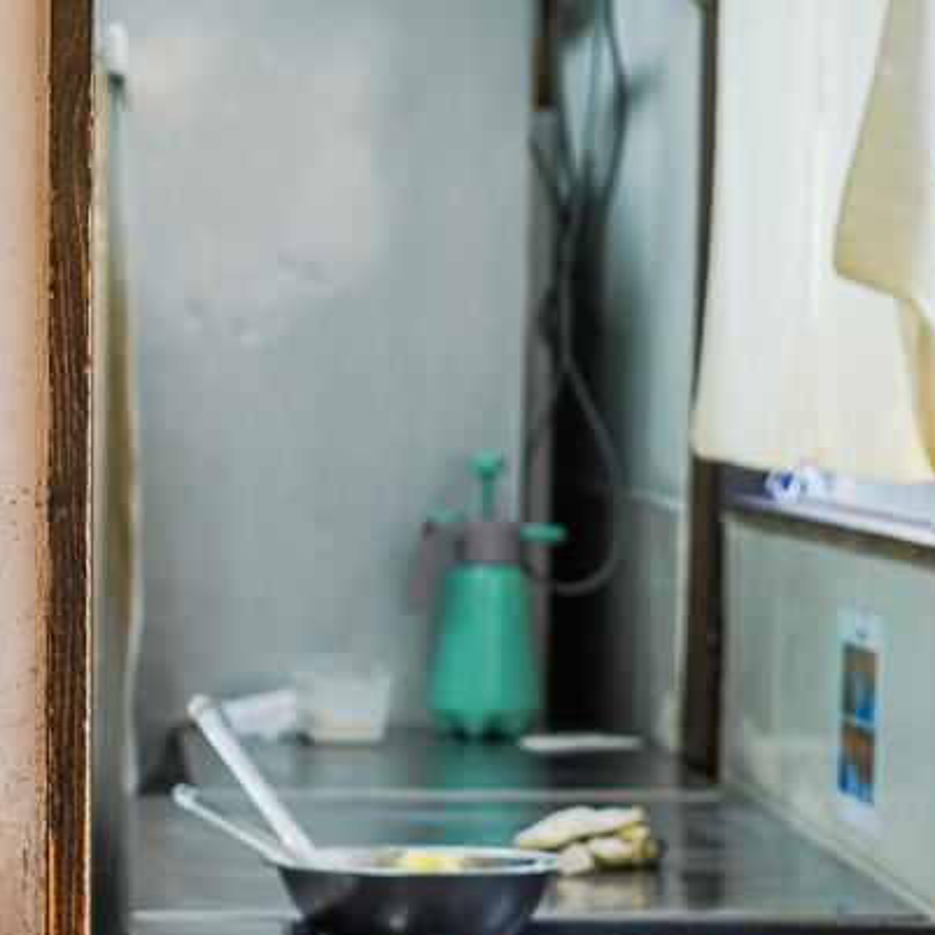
<question>What's the depth to the green spray bottle located at (x=481, y=614)?</question>
<answer>~12.3 ft</answer>
<question>Find the true width of the green spray bottle located at (x=481, y=614).</question>
<answer>~0.4 ft</answer>
<question>Measure longest side of the green spray bottle located at (x=481, y=614).</question>
<answer>~0.9 ft</answer>
